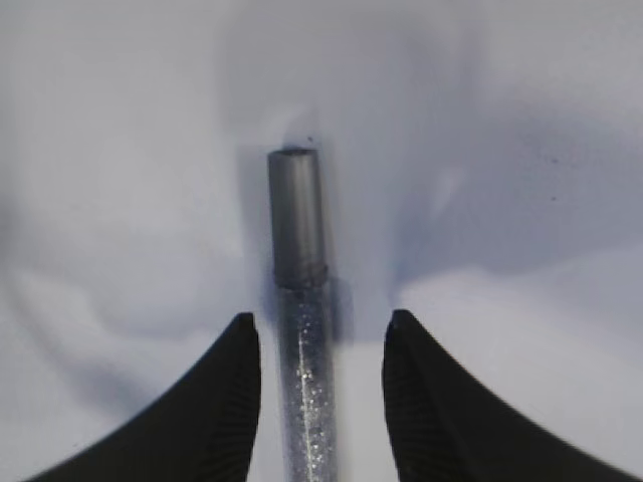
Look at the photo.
### At what distance from the camera does pixel x=191, y=71 appear? Reply in plain English.
About 118 mm from the camera.

### Pixel x=191, y=71 is how far from the colored glue at x=301, y=340? Reply in plain English.
I get 72 mm.

### From the camera, how far is pixel x=415, y=224? Reply in plain English.
Pixel x=415, y=224 sits about 126 mm away.

